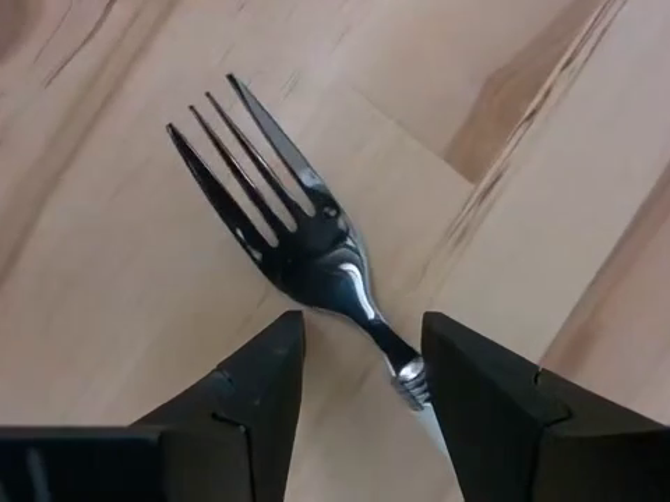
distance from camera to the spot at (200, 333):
9.7 centimetres
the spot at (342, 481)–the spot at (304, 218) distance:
6.3 centimetres
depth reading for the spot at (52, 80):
8.7 centimetres
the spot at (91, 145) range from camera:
8.9 centimetres
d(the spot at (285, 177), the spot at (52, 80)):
4.9 centimetres
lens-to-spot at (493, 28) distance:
10.4 centimetres
